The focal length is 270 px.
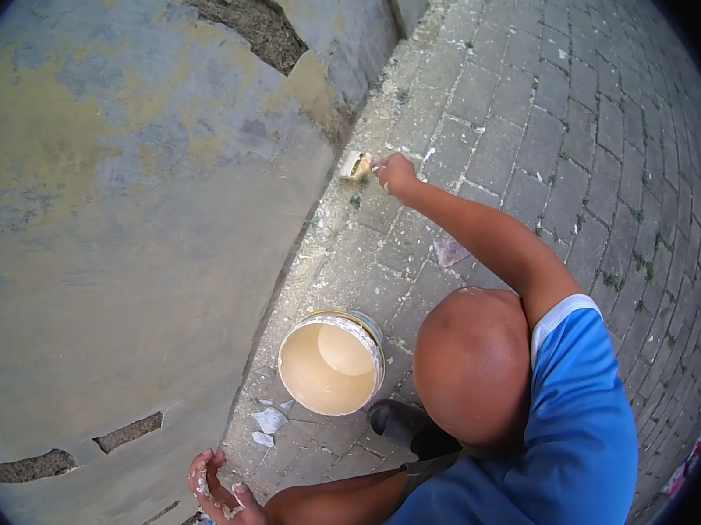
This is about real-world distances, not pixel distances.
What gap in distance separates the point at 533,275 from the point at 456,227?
0.454 feet

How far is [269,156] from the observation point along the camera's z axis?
0.416 meters

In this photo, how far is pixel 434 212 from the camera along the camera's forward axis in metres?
0.378

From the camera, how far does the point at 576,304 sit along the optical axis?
0.166 m

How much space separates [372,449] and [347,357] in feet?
0.955

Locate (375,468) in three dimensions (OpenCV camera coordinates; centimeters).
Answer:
(8.3, 60.1, 61.7)

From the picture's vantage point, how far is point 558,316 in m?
0.168

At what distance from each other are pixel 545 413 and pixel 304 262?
604 mm

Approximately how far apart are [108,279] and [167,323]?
147 mm

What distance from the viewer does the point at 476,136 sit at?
54.9 centimetres

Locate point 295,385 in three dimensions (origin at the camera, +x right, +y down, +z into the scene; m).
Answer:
(-0.111, 0.257, 0.513)

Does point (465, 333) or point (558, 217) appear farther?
point (558, 217)

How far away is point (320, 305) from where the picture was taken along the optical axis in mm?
669

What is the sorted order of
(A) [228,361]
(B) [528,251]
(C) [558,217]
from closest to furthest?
(B) [528,251] < (C) [558,217] < (A) [228,361]

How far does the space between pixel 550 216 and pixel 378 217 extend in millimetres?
416

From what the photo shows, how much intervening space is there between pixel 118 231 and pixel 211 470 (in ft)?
1.050

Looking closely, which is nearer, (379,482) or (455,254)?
(379,482)

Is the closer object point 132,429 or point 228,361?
point 132,429

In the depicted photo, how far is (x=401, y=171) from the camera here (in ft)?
1.420

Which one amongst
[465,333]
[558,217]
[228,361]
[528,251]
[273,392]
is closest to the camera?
[465,333]

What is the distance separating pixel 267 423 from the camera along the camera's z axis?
0.699 metres

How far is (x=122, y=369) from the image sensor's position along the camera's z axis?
27.6 cm

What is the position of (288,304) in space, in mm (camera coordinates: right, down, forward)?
(-159, 109, 682)
